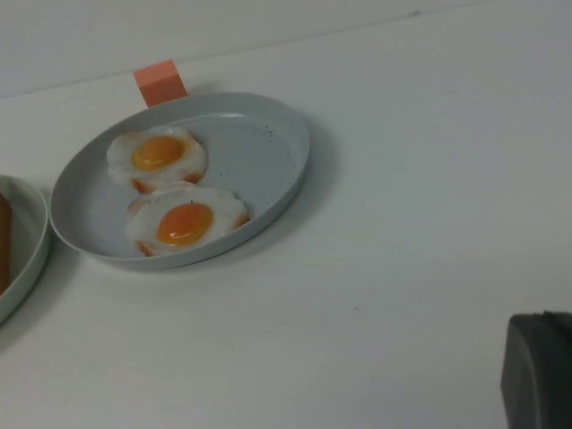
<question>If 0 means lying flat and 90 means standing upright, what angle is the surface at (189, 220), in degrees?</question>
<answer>5</answer>
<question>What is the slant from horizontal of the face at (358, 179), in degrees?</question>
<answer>0</answer>
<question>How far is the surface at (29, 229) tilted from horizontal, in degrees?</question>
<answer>8</answer>
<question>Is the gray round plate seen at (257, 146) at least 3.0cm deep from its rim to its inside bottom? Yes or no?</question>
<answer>no</answer>
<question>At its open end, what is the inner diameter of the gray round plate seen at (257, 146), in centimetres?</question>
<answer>17.9</answer>
